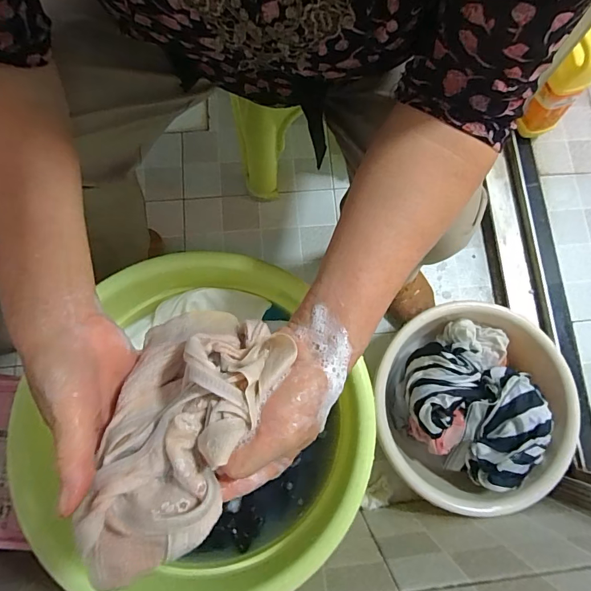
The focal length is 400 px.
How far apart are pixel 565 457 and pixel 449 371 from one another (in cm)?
20.8

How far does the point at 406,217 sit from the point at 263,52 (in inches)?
6.34

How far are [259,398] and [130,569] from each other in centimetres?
11.6

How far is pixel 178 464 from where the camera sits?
0.240m

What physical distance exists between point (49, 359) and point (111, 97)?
273 mm

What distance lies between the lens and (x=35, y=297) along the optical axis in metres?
0.282

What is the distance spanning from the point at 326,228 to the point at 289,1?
0.552 m

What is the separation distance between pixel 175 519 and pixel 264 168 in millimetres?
618

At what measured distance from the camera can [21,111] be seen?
0.981 ft

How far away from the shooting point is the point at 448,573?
1.409 ft

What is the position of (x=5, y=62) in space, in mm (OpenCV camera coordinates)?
(-200, -162, 296)

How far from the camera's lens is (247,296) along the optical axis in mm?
495

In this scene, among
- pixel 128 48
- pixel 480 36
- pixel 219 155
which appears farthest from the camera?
pixel 219 155

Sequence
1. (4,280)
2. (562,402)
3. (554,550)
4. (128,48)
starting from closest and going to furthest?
1. (4,280)
2. (128,48)
3. (554,550)
4. (562,402)

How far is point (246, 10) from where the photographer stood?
0.265 m

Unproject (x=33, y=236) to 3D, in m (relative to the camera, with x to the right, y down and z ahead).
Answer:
(-0.177, -0.040, 0.290)

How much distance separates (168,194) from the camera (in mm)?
816

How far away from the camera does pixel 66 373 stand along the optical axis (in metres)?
0.261

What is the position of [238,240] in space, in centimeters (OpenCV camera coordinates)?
(-10.5, -10.7, 79.0)

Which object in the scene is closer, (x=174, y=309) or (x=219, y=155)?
(x=174, y=309)

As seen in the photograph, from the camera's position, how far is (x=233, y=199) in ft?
2.673

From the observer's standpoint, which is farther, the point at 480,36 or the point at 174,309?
the point at 174,309

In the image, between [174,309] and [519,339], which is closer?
[174,309]
